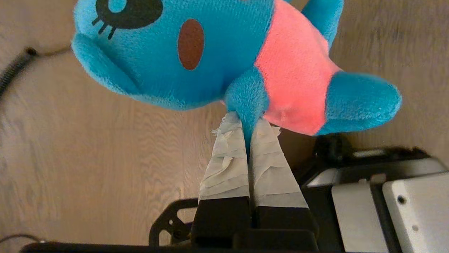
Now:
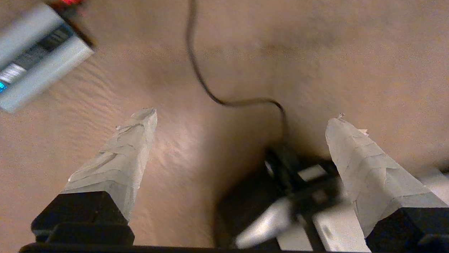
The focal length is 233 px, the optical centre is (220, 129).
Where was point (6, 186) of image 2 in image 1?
[76, 122]
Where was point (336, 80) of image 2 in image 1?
[406, 78]
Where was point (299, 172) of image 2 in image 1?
[354, 153]
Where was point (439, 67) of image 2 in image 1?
out of view
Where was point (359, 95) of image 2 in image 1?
[438, 102]
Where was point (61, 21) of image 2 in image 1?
out of view
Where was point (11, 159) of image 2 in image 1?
[87, 98]
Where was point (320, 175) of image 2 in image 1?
[379, 157]
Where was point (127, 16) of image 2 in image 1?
out of view
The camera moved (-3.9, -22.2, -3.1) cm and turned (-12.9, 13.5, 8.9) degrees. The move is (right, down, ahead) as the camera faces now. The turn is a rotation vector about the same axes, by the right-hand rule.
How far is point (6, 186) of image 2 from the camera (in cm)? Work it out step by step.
In image 1: (76, 122)
Lens distortion: small
Corrected for the turn = (76, 122) rotated by (12.9, -13.5, -8.9) degrees = (-24, 94)
Shift in y = 94 - 186 = -92 px
Pixels from centre = 94 - 129 = -35 px
Depth = (focal length * move down - pixels from centre * move ahead) / shift = (233 * (-22.2) - (-35) * (-3.1)) / (-92) = (-5172.6 - 108.5) / (-92) = -5281.1 / (-92) = 57.4 cm
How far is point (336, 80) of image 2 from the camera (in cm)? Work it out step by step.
In image 1: (406, 78)
Lens distortion: small
Corrected for the turn = (406, 78) rotated by (12.9, -13.5, -8.9) degrees = (327, 8)
Shift in y = 8 - 80 = -72 px
Pixels from centre = 8 - 129 = -121 px
Depth = (focal length * move down - pixels from centre * move ahead) / shift = (233 * (-22.2) - (-121) * (-3.1)) / (-72) = (-5172.6 - 375.1) / (-72) = -5547.7 / (-72) = 77.1 cm
